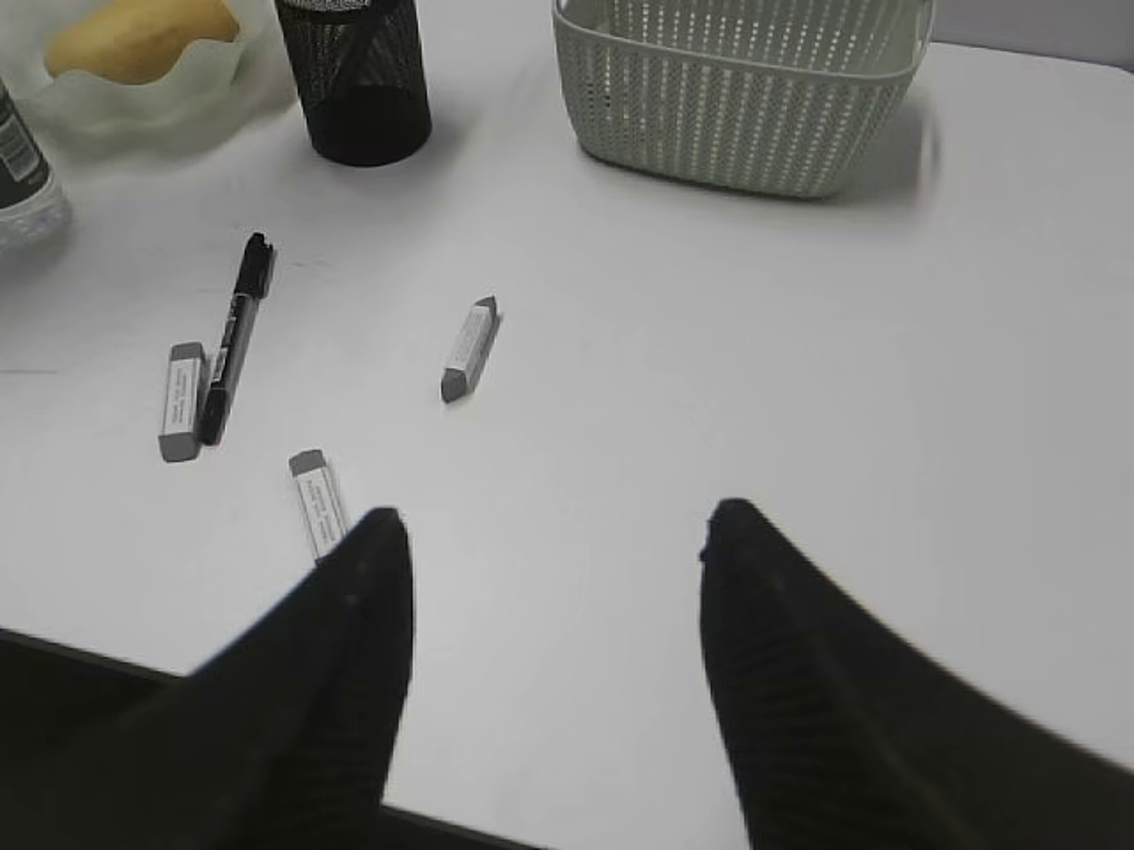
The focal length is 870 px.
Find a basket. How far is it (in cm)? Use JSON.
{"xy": [753, 96], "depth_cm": 45.1}
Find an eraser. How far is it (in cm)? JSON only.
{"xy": [179, 443], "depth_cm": 38.5}
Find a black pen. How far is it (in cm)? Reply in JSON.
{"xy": [254, 275], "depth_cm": 44.9}
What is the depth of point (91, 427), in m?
0.398
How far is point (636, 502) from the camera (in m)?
0.375
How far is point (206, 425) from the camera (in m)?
0.394
